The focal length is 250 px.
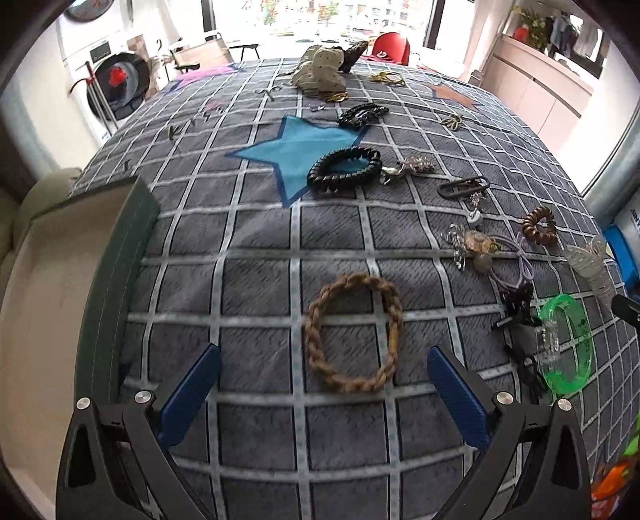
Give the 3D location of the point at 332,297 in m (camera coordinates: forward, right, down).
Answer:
(0.125, 0.005, 0.012)

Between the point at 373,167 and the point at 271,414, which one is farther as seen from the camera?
the point at 373,167

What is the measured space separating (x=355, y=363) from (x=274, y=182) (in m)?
0.131

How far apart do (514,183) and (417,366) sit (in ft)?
0.751

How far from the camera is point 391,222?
0.152 meters

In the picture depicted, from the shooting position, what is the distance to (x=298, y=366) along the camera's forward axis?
111 millimetres

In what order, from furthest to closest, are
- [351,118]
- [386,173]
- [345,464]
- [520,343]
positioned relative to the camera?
[351,118] → [386,173] → [520,343] → [345,464]

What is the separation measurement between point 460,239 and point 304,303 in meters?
0.109

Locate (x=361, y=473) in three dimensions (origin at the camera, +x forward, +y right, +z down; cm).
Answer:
(8.6, 1.8, 9.2)

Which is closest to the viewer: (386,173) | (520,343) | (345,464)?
(345,464)

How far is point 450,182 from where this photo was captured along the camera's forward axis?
0.174 metres

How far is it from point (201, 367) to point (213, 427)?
3.4 cm

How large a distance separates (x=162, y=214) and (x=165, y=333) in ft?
0.300

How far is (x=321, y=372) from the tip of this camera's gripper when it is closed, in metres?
0.027

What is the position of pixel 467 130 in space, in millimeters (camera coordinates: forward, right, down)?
(235, 184, -183)

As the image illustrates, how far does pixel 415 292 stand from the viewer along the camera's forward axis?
13.0 cm

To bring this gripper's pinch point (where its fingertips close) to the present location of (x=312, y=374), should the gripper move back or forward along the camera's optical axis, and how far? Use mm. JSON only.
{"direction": "back", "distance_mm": 21}

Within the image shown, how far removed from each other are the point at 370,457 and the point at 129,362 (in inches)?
5.42

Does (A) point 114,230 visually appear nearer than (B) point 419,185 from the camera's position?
Yes

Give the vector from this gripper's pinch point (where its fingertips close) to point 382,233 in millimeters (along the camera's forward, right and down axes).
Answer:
(17, 37, -60)

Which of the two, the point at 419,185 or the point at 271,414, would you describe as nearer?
the point at 271,414

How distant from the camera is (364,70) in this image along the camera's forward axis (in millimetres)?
327

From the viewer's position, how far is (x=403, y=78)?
31.9 cm

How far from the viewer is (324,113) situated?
22.0 cm

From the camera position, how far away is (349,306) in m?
0.125

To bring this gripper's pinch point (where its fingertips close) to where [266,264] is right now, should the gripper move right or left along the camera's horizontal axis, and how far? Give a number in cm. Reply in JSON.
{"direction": "left", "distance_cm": 3.1}

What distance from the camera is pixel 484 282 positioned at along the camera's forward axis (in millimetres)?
135
